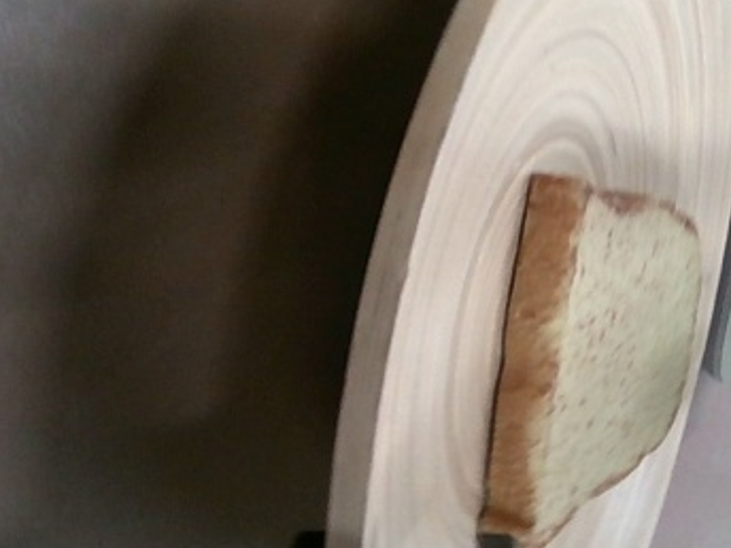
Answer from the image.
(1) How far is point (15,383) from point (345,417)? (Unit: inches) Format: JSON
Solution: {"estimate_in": 2.2}
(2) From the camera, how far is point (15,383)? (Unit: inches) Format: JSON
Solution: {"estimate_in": 5.6}
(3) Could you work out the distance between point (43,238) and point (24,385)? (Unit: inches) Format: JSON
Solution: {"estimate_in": 1.0}
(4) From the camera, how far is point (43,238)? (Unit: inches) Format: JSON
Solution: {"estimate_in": 5.5}
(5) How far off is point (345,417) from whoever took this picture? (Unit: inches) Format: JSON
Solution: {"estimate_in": 5.2}
